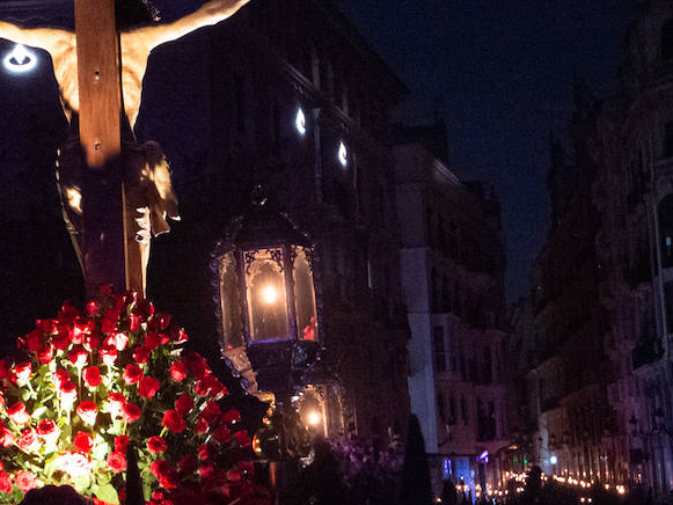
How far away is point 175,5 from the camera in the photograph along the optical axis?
30486 mm

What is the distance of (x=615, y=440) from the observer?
210 feet

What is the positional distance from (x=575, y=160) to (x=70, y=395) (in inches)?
3024

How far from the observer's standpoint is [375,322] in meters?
47.1

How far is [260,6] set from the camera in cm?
3730

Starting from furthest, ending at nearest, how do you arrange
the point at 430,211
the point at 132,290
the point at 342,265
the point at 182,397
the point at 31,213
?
the point at 430,211, the point at 342,265, the point at 31,213, the point at 132,290, the point at 182,397

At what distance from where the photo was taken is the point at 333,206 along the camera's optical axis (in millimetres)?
42373

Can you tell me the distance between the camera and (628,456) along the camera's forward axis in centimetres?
5837

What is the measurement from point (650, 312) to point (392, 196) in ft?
35.4

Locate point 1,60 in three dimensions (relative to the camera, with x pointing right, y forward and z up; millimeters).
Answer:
(-7765, 30931, 4466)

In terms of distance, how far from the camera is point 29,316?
2401 centimetres

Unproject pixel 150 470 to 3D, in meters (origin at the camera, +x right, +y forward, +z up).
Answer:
(-0.74, 5.30, -0.87)

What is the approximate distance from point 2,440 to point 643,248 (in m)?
48.9

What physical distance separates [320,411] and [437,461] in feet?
157

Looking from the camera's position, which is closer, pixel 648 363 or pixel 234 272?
pixel 234 272

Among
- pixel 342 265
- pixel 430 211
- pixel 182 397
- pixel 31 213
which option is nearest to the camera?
pixel 182 397

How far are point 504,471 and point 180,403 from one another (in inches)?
2477

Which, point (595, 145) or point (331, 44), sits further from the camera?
point (595, 145)

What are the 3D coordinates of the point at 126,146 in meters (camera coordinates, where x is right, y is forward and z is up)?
(-1.12, 7.15, 0.57)

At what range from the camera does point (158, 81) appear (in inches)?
1219

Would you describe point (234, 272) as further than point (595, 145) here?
No

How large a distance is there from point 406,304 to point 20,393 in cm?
5114

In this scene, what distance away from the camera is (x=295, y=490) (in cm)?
519
